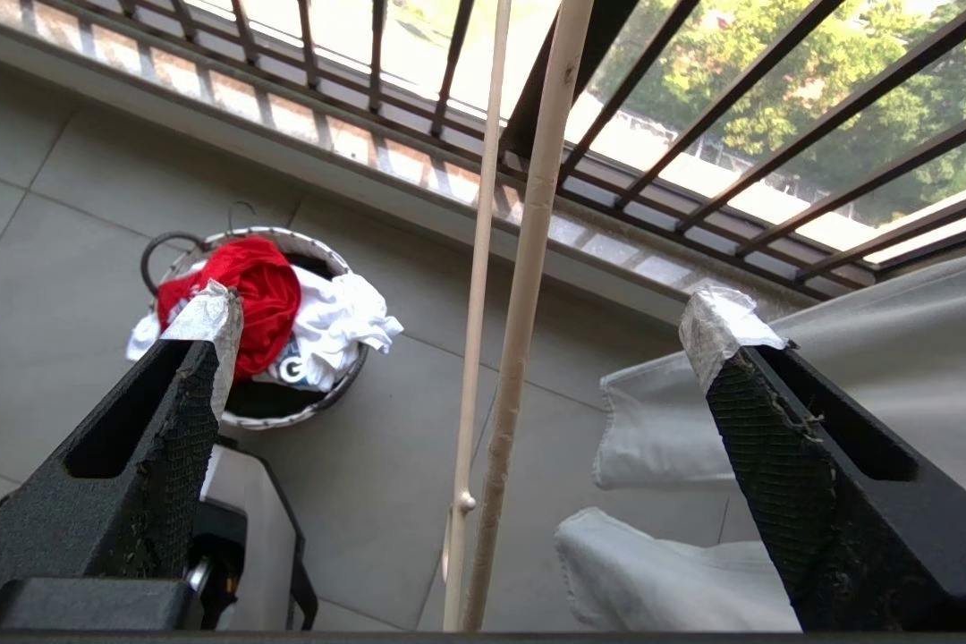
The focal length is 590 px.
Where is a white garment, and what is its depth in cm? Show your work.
Pixel: (342, 314)
Edge pixels: (293, 328), (402, 329)
Size in the image = √((402 - 293)² + (329 - 328)²) = 109 px
Actual size ≈ 18.3 cm
Depth = focal length × actual size / size in the image = 590 × 18.3 / 109 = 99.1 cm
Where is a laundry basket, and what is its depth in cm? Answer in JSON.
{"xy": [266, 405], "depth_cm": 100.0}
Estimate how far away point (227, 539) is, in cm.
101.6
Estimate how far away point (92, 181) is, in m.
1.344
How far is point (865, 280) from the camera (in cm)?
104.1
